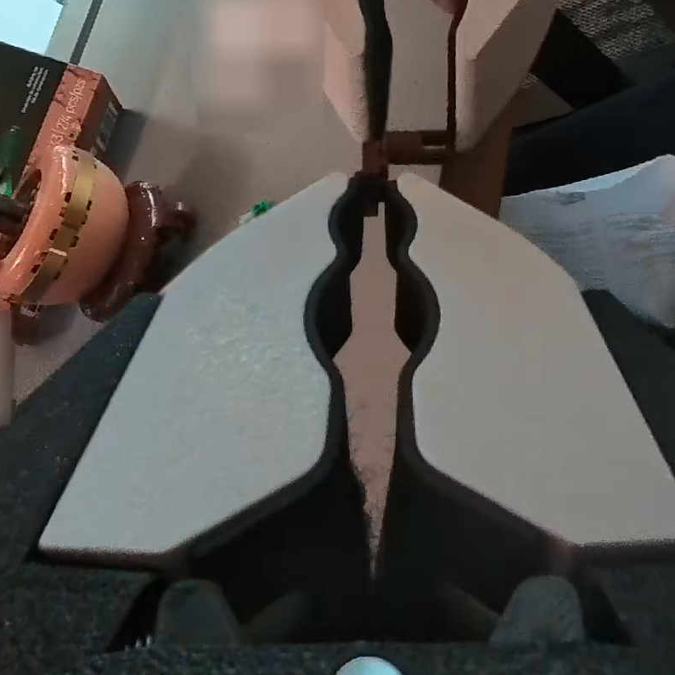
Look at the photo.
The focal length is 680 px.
Report the depth value at pixel (372, 29).
(A) 23.9 centimeters
(B) 12.9 centimeters
Answer: (B)
Estimate, in the real 3D scene, the distance from pixel (261, 524) to pixel (372, 29).
(A) 9.9 centimeters
(B) 5.6 centimeters
Answer: (A)
Note to self: check how much farther pixel (351, 530) is from the camera than pixel (261, 524).
(A) 29.3 centimeters
(B) 13.8 centimeters
Answer: (B)
distance pixel (644, 72) and pixel (8, 231)
(A) 158.4 centimeters
(B) 91.5 centimeters
Answer: (B)
Please tell me the depth of pixel (578, 34) as seen from the camera.
(A) 9.2 centimeters
(B) 76.4 centimeters
(C) 37.7 centimeters
(D) 18.6 centimeters
Answer: (C)
Find the real distance, not the image one, between pixel (491, 373) and pixel (351, 530).
(A) 13.5 centimeters
(B) 62.9 centimeters
(C) 6.3 centimeters
(D) 29.2 centimeters
Answer: (A)
Is pixel (491, 373) further away from the camera than pixel (644, 72)?
(A) Yes
(B) No
Answer: (B)
Is the separation between pixel (8, 231) and the camera under 61 centimeters?
(A) Yes
(B) No
Answer: (A)
